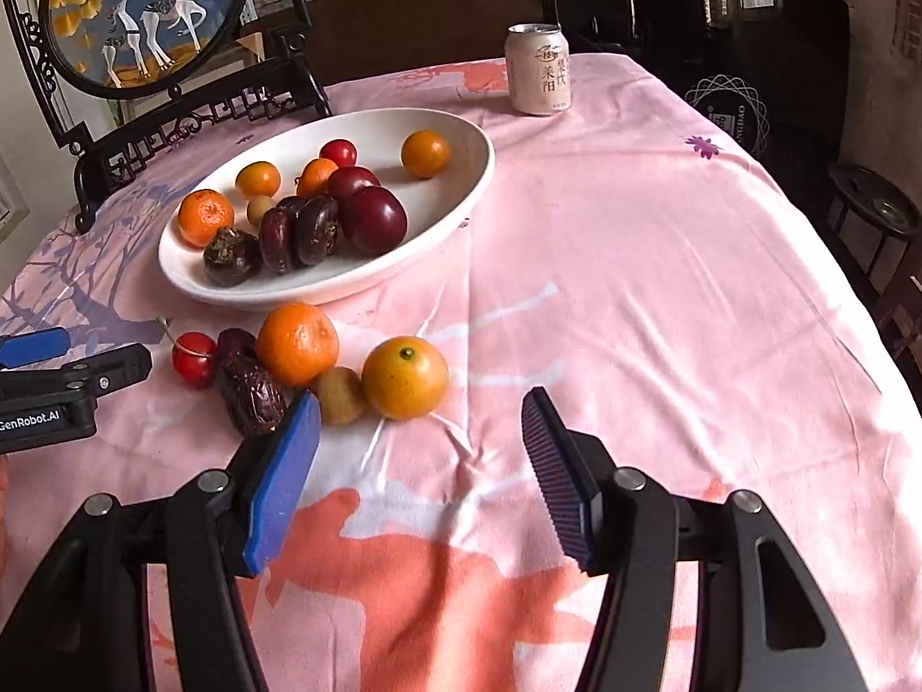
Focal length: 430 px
Prompt: How long would the dark wrinkled fruit located at (316, 225) be if I held it up to a ruler in metres? Use a full sentence.
Response: Measured along its longest side, the dark wrinkled fruit located at (316, 225) is about 0.040 m.

Prompt: Please work out how wide the dark wrinkled fruit located at (316, 225) is. (in metres) Use a full sentence.
Response: The width of the dark wrinkled fruit located at (316, 225) is 0.025 m.

Prompt: Of the dark wrinkled fruit located at (316, 225) and the plate located at (435, 204), which one is farther from the camera? Use a full sentence.
Response: Of the plate located at (435, 204) and the dark wrinkled fruit located at (316, 225), the more distant from the viewpoint is the plate.

